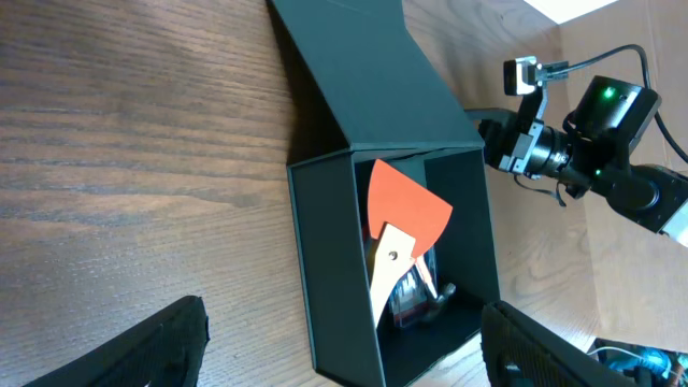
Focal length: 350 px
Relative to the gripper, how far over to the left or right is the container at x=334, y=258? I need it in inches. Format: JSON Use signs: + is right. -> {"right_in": -0.3}
